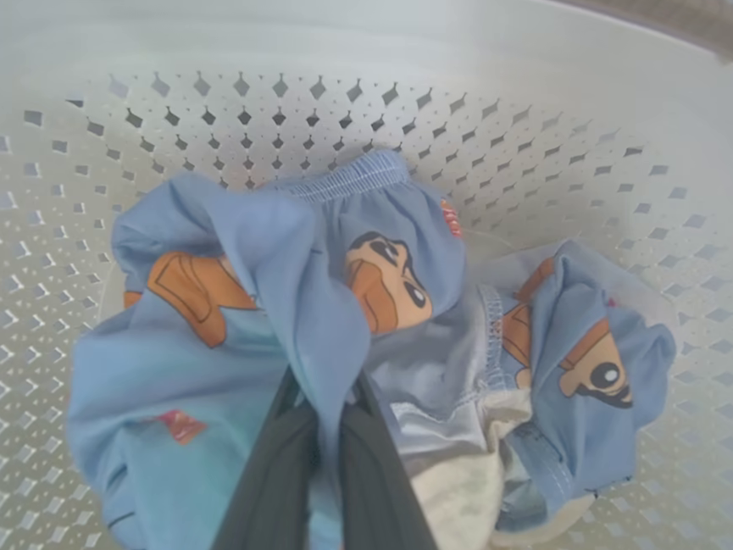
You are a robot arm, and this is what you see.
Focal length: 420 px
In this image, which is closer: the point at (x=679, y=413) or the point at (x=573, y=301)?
the point at (x=573, y=301)
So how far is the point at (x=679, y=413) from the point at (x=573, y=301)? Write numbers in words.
three inches
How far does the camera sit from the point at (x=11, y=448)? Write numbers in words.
five inches
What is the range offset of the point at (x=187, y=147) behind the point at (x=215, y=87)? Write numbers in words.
one inch
